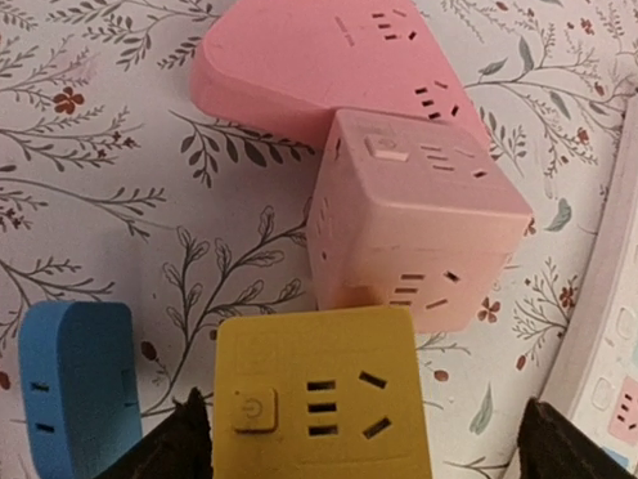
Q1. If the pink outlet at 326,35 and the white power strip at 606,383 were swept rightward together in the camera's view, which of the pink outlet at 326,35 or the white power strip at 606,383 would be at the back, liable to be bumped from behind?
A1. The pink outlet.

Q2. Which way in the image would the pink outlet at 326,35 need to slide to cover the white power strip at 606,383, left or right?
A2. Right.

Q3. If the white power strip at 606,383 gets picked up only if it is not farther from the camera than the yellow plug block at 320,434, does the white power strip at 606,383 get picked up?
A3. No.

